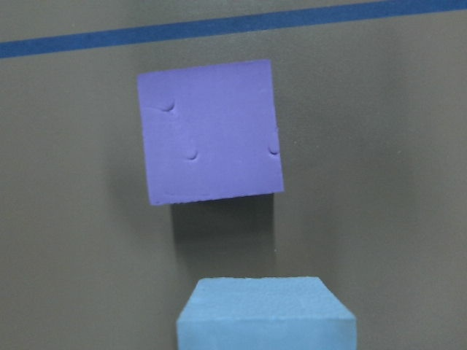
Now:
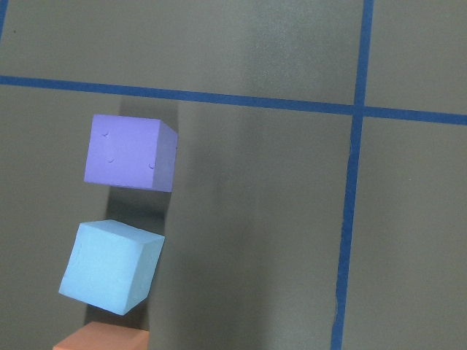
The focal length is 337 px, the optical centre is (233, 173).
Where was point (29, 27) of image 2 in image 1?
out of view
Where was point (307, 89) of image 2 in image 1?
out of view
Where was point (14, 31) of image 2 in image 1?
out of view
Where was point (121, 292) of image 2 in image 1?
out of view
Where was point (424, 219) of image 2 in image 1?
out of view
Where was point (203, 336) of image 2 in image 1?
out of view
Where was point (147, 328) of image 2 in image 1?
out of view
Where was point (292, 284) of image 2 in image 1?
out of view
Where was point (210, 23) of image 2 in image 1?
out of view
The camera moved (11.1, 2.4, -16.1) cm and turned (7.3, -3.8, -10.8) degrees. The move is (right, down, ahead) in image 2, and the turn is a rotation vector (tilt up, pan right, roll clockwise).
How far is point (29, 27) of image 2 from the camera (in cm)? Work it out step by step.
Match in image 1: out of view, so can't triangulate
Depth by eye ≈ 37.4 cm
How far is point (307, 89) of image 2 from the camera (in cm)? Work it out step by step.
Match in image 1: out of view, so can't triangulate
Depth by eye ≈ 34.0 cm
